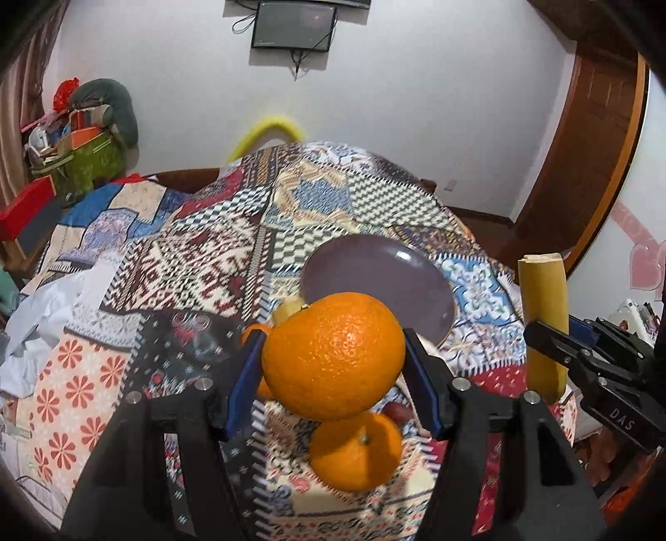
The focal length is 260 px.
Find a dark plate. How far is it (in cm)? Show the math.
Location: (375, 265)
Edges: (309, 257), (455, 305)
Size in pixels = √((455 − 309)² + (305 − 257)²) = 154 px
Real size ≈ 19.8 cm
Distance from the camera = focal length × real size / size in pixels = 260 × 19.8 / 154 = 33.4 cm
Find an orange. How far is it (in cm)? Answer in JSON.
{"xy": [354, 453], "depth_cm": 13.2}
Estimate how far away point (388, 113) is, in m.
1.279
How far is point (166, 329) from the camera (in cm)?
21.1
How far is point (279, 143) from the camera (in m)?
1.305
